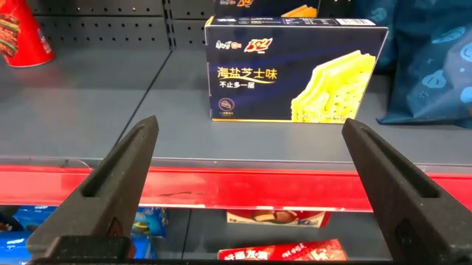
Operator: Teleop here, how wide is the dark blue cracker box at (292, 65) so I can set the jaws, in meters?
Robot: Probably around 0.109 meters.
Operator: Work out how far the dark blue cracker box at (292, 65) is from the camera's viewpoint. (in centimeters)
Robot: It's about 23.5 centimeters away.
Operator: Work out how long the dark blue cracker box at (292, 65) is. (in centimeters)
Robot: Somewhere around 16.2 centimeters.
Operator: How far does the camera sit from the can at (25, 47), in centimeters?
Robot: Close to 39.3 centimeters.
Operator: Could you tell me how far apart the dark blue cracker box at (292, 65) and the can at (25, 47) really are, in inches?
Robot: About 17.2 inches, straight-line.
